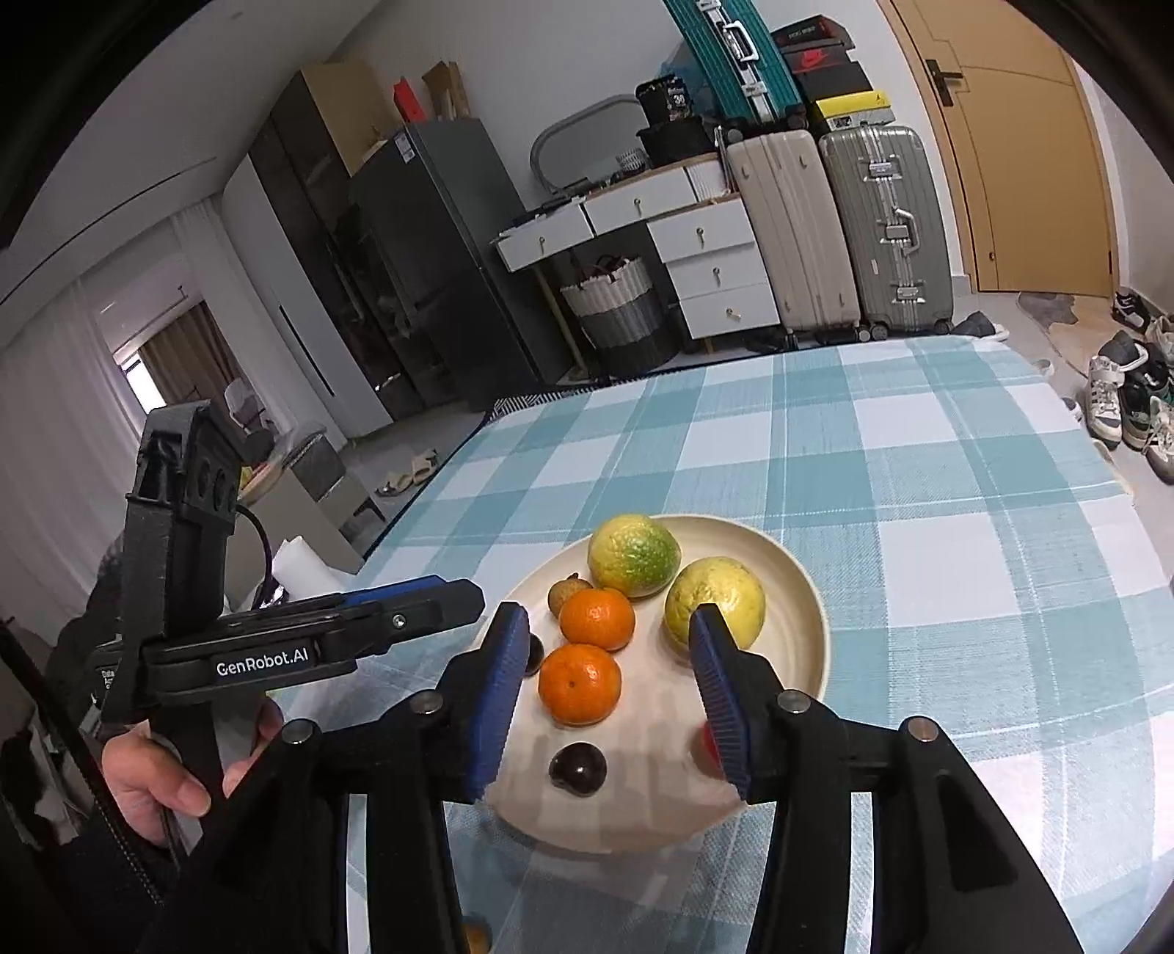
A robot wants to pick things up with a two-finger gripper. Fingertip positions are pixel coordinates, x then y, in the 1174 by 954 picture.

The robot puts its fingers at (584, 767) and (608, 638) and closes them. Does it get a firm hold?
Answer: Yes

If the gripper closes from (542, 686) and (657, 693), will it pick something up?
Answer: Yes

